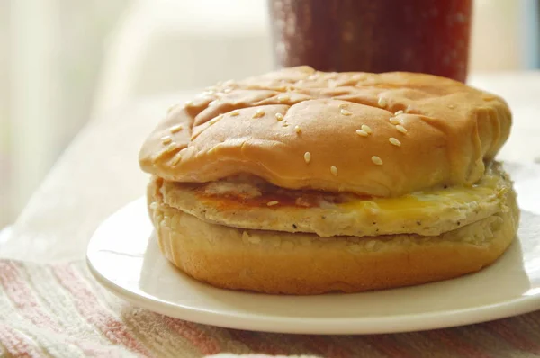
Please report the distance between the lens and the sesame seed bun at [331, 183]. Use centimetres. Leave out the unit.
32

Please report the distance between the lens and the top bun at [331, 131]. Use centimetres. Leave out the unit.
33

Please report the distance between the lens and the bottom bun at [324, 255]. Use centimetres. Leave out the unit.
32

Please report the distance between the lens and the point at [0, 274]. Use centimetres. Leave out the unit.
38

